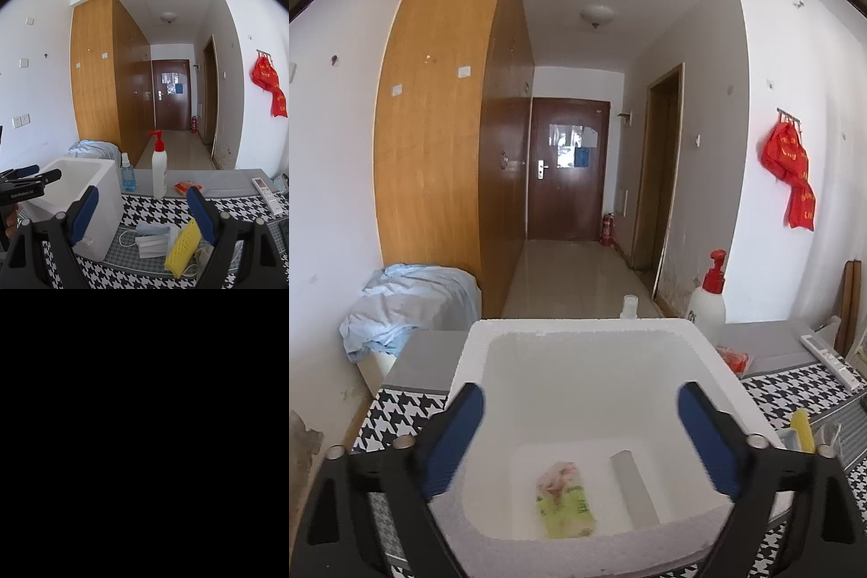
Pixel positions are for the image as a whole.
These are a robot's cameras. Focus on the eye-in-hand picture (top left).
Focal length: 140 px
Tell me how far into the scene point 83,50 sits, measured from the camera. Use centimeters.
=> 118.3 cm
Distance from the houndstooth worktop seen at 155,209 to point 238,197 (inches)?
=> 10.6 in
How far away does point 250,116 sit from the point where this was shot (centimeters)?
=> 99.5 cm
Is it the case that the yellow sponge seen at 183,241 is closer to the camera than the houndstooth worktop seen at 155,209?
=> yes
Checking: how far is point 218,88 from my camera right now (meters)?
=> 1.658 m
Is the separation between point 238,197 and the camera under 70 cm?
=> yes
